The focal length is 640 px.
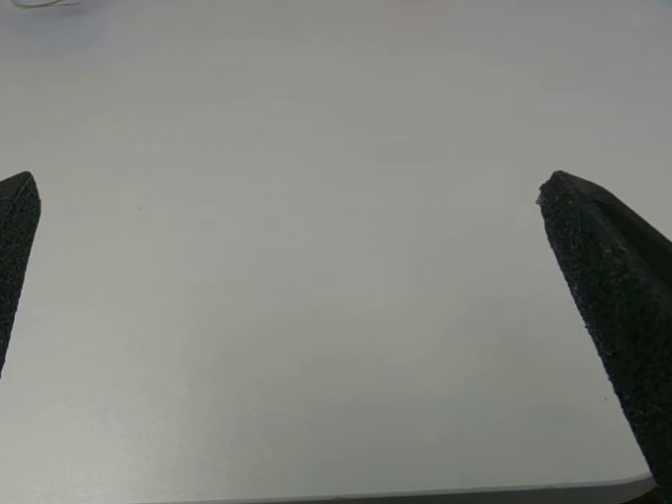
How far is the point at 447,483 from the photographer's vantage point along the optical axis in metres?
0.217

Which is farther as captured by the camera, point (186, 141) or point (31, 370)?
point (186, 141)

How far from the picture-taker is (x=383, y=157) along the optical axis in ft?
1.101

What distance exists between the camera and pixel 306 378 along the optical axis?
24.2 cm

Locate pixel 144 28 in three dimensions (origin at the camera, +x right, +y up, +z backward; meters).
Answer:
(-0.141, 0.165, -0.446)

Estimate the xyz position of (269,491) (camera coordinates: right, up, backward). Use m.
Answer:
(-0.022, -0.078, -0.212)

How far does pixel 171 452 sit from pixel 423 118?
0.227 metres

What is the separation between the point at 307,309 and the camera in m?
0.266

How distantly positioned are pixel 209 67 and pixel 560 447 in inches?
11.68

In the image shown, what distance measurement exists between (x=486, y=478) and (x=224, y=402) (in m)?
0.091

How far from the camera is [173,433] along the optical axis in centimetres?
22.5

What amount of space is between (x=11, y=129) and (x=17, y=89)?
4.7 centimetres

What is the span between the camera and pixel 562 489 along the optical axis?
0.219 meters

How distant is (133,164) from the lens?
13.04 inches

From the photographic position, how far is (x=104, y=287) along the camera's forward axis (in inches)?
10.68

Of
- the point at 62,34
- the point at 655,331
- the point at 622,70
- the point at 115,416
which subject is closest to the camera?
the point at 655,331

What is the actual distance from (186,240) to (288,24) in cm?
21.9

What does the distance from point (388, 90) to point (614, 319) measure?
0.973 ft

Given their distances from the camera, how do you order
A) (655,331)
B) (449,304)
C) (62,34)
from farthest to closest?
(62,34) > (449,304) > (655,331)

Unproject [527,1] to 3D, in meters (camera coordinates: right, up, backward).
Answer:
(0.133, 0.177, -0.461)

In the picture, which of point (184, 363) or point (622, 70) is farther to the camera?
point (622, 70)

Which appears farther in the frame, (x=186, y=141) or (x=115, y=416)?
(x=186, y=141)

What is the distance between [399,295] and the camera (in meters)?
0.272
